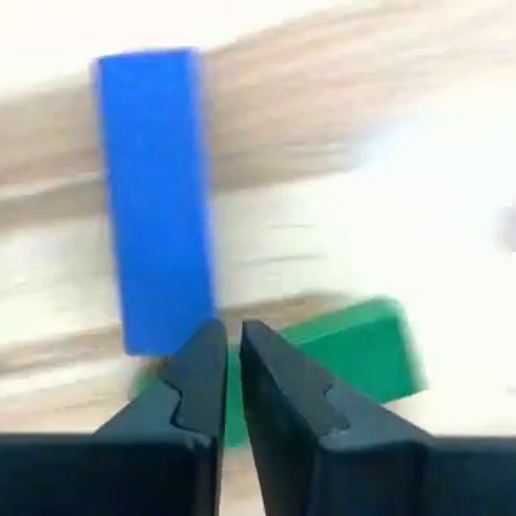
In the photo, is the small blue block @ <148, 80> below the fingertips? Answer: no
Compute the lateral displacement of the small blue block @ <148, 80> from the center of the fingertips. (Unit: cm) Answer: left: 2.1
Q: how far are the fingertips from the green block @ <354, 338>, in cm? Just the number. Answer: 3.6
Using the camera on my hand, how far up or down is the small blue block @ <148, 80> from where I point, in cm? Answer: up: 5.8
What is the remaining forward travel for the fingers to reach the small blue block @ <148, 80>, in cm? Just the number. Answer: 2.5
